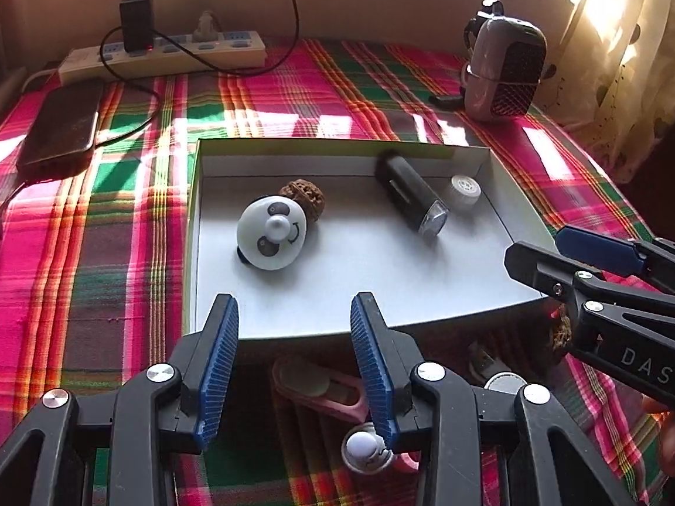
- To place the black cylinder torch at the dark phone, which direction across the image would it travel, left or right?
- Left.
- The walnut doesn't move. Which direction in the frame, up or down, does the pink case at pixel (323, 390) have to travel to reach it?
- Up.
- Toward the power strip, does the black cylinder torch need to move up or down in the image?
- Up.
